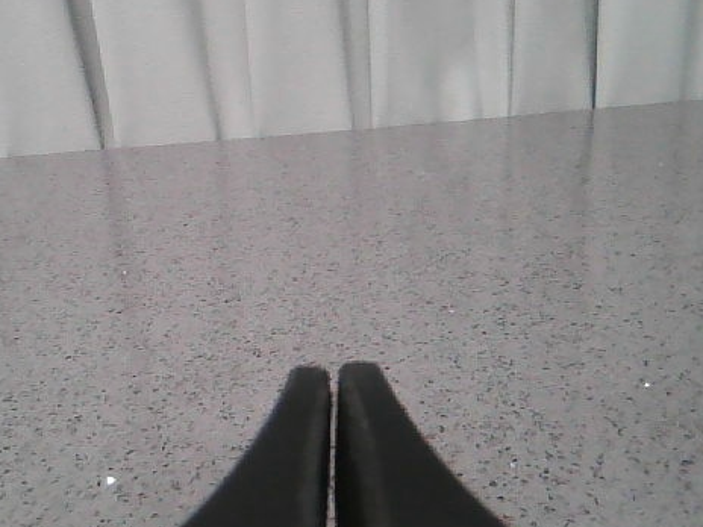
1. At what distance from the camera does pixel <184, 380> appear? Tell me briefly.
Roughly 35.3 centimeters.
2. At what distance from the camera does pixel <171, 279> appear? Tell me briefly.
Roughly 45.7 centimeters.
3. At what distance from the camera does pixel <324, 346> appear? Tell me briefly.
Roughly 37.5 centimeters.
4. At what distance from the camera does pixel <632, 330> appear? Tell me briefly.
Roughly 37.3 centimeters.
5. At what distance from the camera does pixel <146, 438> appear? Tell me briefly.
Roughly 31.4 centimeters.
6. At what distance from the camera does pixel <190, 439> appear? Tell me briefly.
Roughly 31.3 centimeters.
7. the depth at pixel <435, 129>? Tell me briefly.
74.2 centimeters, roughly.
